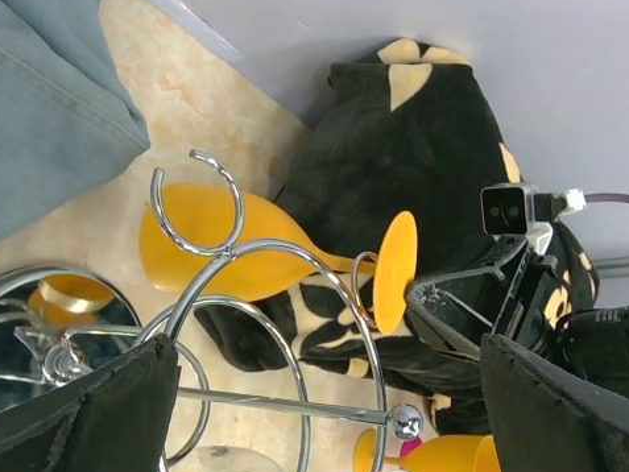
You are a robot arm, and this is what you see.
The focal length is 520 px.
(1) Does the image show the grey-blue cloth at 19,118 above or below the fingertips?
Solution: The grey-blue cloth at 19,118 appears above the fingertips in the image.
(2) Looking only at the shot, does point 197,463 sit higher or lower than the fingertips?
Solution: In the shot, point 197,463 appears lower than the fingertips.
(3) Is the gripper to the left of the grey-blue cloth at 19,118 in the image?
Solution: no
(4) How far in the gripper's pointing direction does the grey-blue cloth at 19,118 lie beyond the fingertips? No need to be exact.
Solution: Around 22 cm forward.
